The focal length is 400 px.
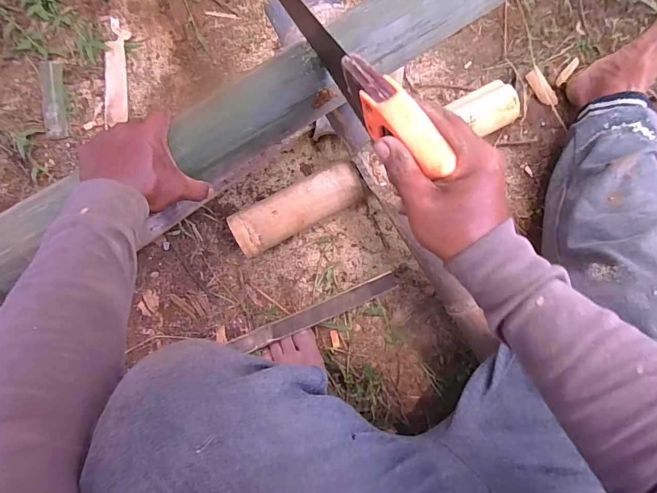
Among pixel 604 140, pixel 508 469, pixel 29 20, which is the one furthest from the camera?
pixel 29 20

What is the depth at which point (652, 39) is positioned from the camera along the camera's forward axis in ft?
2.01

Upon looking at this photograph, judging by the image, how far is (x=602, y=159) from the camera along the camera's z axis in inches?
22.54

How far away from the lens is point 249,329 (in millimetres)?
617

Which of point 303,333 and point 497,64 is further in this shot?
point 497,64

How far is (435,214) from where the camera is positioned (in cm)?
29.5

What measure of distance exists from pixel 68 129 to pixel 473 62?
71.6cm

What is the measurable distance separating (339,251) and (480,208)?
0.37 metres

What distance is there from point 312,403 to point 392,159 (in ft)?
0.62

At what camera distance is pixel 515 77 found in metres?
0.71

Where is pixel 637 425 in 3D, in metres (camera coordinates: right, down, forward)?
(0.188, 0.110, 0.253)

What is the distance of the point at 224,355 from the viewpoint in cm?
25.8

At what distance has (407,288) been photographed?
642 millimetres

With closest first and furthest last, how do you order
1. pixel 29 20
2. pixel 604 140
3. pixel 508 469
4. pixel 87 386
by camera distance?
pixel 87 386
pixel 508 469
pixel 604 140
pixel 29 20

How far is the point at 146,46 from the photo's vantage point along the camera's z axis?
706mm

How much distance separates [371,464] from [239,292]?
15.02 inches

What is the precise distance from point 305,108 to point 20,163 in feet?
1.71

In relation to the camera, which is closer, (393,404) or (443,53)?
(393,404)

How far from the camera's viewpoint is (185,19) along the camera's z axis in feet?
2.36

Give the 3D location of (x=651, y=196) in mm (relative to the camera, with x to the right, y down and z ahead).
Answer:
(404, -63, 520)

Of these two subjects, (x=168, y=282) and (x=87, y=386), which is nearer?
(x=87, y=386)

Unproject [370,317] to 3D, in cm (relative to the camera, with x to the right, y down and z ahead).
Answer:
(6.5, 11.2, 63.0)
